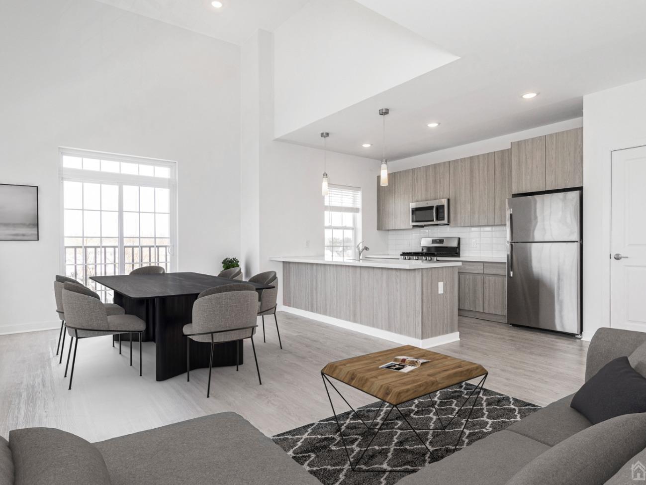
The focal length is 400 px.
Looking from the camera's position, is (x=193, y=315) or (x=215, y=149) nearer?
(x=193, y=315)

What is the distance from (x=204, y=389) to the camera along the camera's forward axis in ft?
10.1

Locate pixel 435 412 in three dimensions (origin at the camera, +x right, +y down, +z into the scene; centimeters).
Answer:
(73, 109, 259)

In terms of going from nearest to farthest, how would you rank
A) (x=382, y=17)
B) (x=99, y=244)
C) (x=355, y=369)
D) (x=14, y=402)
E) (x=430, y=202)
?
(x=355, y=369), (x=14, y=402), (x=382, y=17), (x=99, y=244), (x=430, y=202)

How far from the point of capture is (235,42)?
6641mm

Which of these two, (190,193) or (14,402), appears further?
(190,193)

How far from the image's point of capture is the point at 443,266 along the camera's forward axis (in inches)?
176

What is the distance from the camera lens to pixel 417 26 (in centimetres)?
316

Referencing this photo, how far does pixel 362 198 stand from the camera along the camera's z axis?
7.65m

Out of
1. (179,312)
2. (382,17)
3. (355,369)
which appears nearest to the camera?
(355,369)

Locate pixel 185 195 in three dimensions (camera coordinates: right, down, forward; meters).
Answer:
(-2.11, -0.72, 6.22)

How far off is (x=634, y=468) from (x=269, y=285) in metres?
3.28

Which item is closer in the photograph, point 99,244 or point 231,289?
point 231,289

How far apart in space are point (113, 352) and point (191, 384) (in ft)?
4.83

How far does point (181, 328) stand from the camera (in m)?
3.50

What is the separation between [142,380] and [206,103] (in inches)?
179

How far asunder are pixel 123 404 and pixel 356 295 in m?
2.97

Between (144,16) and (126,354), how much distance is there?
4.76 meters

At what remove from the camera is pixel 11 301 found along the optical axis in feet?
16.3

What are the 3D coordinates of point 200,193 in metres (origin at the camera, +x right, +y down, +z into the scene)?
(-1.93, -0.76, 6.35)

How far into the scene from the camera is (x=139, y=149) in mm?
5823

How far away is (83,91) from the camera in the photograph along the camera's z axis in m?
5.38

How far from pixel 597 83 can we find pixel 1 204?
6803 mm
